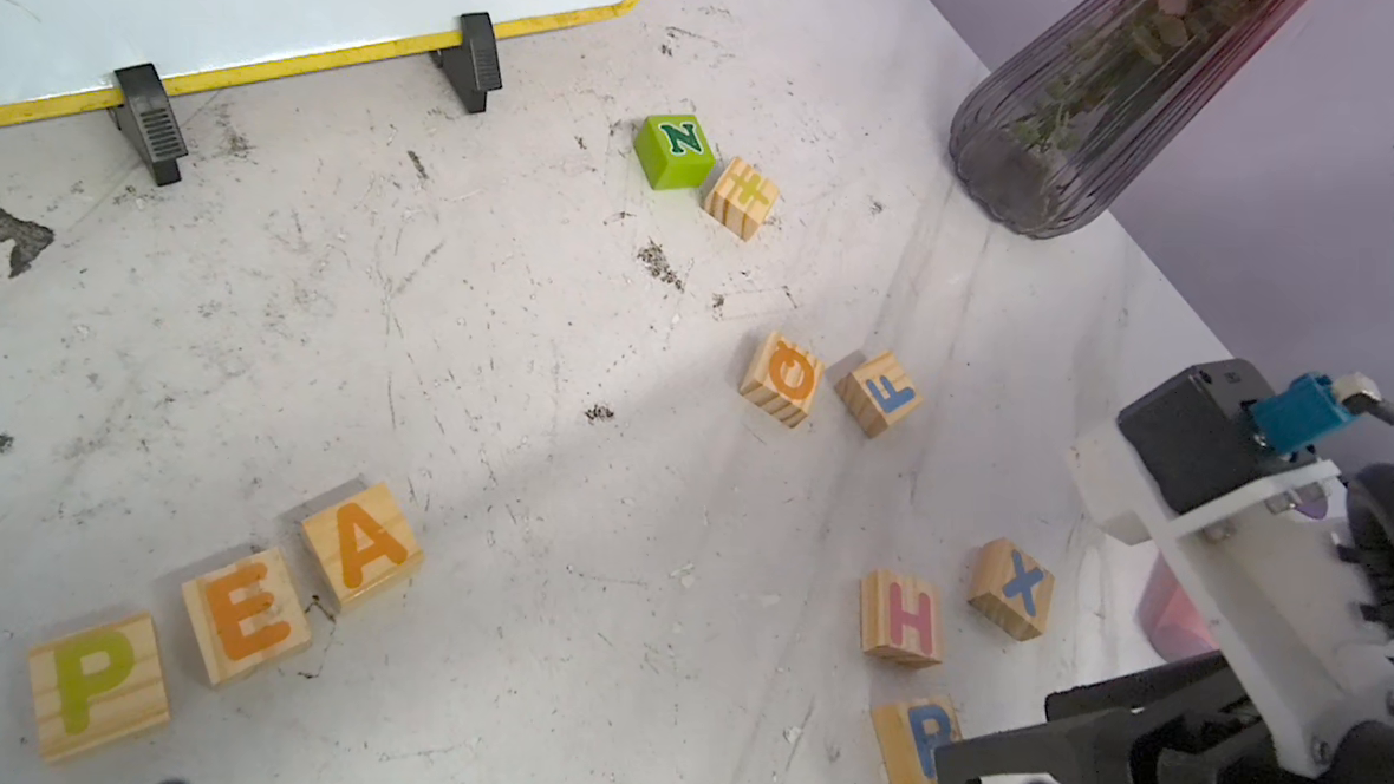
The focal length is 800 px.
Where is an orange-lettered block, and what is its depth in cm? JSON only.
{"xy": [362, 533], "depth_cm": 26.2}
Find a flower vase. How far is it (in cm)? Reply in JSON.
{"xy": [1062, 125], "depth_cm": 45.3}
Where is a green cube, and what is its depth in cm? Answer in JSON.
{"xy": [676, 155], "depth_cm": 38.7}
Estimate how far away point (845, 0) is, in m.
0.543
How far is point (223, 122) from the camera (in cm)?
32.7
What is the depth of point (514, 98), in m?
0.392
